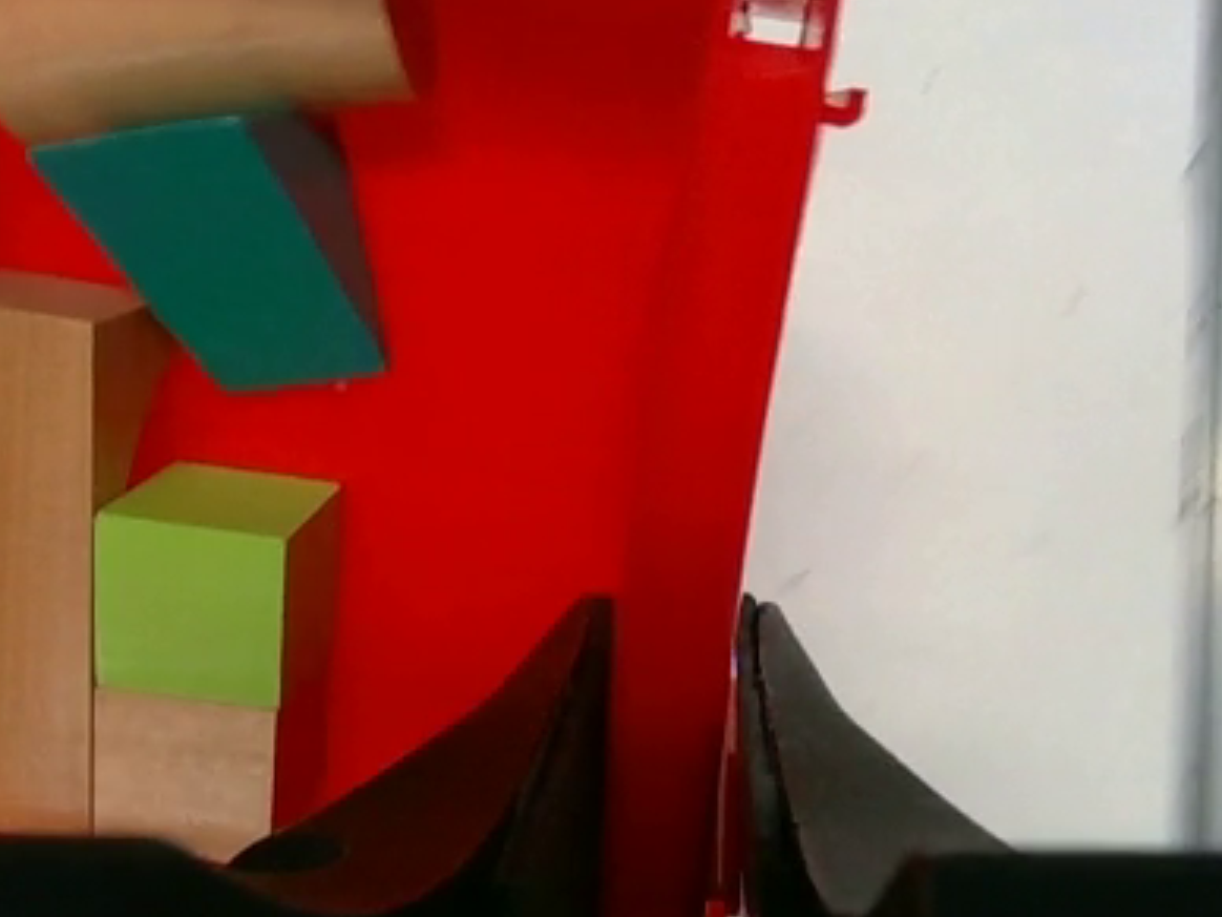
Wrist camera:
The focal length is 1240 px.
If the long tan block near (26,376) stays put, which way does the lime-green cube near (215,559) go to reach it, right or left? Answer: Left
Moving the long tan block near (26,376) toward the teal block near (222,212): is that a move to the left or to the right in this view? Answer: Right
Tell me: right or left, which way does the tan cylinder have to move to be centred across the width of the photo? Answer: Right
Image-space vertical direction of the long tan block near (26,376) relative to the teal block near (222,212): up or down? Answer: Down
Would a finger opening of 0.02 m be wide enough for the lime-green cube near (215,559)? Reply YES or NO. Answer: NO
Down or up: in the picture, where is the long tan block near (26,376) compared with the tan cylinder? Answer: Down
